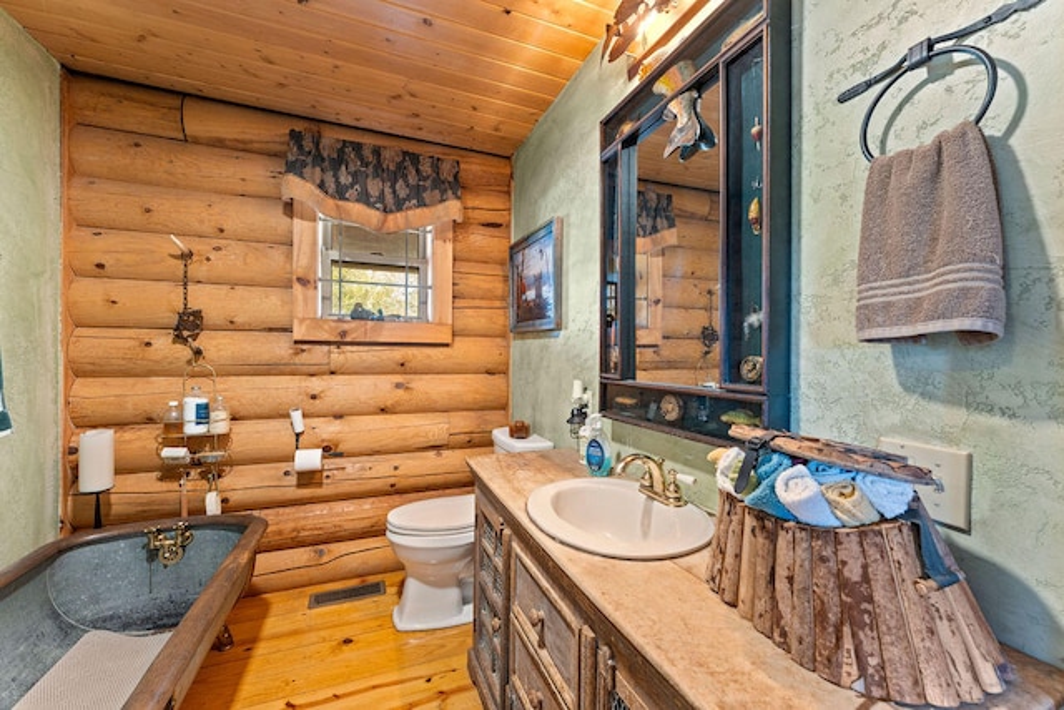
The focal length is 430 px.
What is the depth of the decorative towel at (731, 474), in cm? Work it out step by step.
Edges: (737, 446), (737, 498)
True span ≈ 9.7 cm
Span in pixels = 498 - 446 = 52 px
Depth = focal length × true span / span in pixels = 430 × 9.7 / 52 = 80.2 cm
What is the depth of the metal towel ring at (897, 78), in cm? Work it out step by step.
Edges: (860, 125), (998, 75)
True span ≈ 23.7 cm
Span in pixels = √((998 - 860)² + (125 - 75)²) = 147 px
Depth = focal length × true span / span in pixels = 430 × 23.7 / 147 = 69.3 cm
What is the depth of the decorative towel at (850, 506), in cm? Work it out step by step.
Edges: (833, 482), (865, 525)
True span ≈ 7.6 cm
Span in pixels = √((865 - 833)² + (525 - 482)²) = 54 px
Depth = focal length × true span / span in pixels = 430 × 7.6 / 54 = 60.5 cm
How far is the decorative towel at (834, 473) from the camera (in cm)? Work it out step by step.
Edges: (805, 467), (856, 479)
True span ≈ 8.1 cm
Span in pixels = √((856 - 805)² + (479 - 467)²) = 52 px
Depth = focal length × true span / span in pixels = 430 × 8.1 / 52 = 67.0 cm
